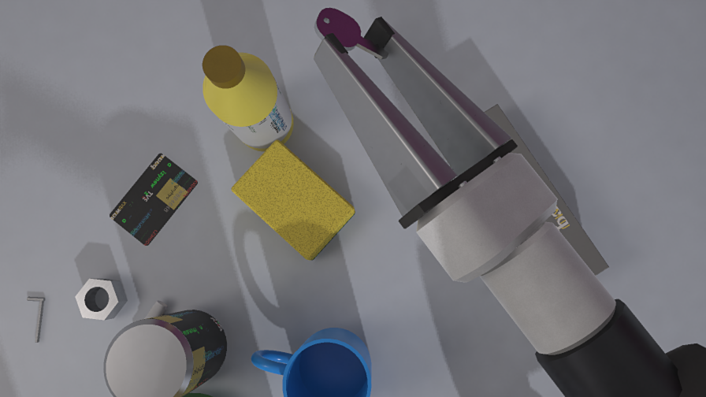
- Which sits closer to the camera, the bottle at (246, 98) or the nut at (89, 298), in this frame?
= bottle
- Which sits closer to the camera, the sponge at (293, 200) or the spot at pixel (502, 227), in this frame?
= spot at pixel (502, 227)
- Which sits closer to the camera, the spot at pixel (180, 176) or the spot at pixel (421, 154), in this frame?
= spot at pixel (421, 154)
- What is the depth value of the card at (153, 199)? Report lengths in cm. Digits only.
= 55.5
